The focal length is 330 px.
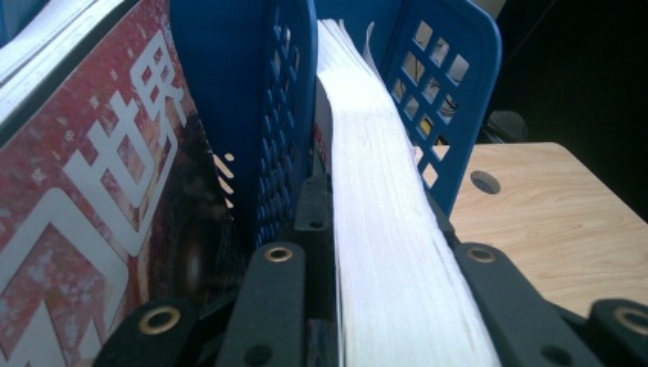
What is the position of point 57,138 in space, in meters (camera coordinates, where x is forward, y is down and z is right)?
(0.073, -0.010, -0.060)

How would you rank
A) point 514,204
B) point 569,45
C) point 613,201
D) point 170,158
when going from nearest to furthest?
point 170,158, point 514,204, point 613,201, point 569,45

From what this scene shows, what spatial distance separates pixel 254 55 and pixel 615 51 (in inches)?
60.64

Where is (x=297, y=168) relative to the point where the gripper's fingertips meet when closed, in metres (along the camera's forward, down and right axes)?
(0.016, -0.013, -0.020)

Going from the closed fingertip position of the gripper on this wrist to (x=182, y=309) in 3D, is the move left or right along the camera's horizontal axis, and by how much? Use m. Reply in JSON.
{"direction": "left", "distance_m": 0.036}

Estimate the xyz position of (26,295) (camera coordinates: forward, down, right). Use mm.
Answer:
(64, 22, -58)

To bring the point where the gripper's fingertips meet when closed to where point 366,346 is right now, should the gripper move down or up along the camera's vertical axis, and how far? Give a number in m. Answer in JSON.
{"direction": "down", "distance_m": 0.021}

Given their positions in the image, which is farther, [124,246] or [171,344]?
[124,246]

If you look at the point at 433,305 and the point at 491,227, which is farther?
the point at 491,227

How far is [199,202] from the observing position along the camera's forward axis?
16.7cm

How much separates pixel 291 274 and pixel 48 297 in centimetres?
5.2

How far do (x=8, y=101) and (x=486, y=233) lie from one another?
47.3cm

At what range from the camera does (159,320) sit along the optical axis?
62 mm

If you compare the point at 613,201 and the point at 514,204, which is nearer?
the point at 514,204

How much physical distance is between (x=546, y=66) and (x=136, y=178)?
1701mm

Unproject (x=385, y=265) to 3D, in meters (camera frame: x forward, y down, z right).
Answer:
(0.070, 0.017, 0.013)

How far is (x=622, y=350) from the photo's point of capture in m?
0.053

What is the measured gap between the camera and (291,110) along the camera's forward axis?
0.480ft

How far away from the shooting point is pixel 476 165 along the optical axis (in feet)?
1.760

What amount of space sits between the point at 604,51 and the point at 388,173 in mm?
1609

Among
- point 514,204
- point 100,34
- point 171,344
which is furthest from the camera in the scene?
point 514,204

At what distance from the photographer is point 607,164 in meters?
1.230

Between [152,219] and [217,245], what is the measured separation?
8.5 cm

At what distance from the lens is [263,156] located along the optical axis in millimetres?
221

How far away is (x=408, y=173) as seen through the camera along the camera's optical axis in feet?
0.294

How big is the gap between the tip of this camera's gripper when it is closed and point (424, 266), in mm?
46

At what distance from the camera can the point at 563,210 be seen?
1.654ft
